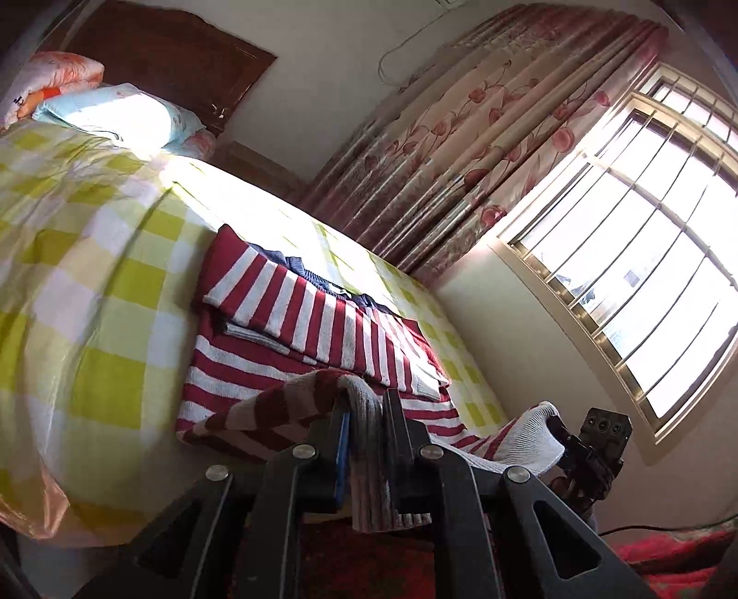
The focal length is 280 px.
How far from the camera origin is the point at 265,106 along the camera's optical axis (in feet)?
4.07

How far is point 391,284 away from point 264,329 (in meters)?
0.44

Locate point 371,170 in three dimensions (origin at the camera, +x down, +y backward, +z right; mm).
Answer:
(-757, -1279, 20)

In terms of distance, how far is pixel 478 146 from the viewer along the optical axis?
78.1cm

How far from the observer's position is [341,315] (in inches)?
14.44

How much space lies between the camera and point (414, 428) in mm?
93

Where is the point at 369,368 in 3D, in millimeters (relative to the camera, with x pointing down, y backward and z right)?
(57, -347, 2)

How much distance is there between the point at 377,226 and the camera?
109.8 cm

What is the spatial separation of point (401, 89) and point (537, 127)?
3.400 ft

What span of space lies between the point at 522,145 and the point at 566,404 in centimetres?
74.5

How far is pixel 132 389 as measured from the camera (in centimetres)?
14.2

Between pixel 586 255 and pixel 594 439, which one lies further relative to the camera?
pixel 586 255

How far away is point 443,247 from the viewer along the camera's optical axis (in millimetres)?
829

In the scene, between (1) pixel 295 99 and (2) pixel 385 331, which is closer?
(2) pixel 385 331

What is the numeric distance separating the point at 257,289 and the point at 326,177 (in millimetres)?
1462

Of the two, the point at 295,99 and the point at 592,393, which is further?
the point at 295,99

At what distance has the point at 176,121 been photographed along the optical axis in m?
0.70
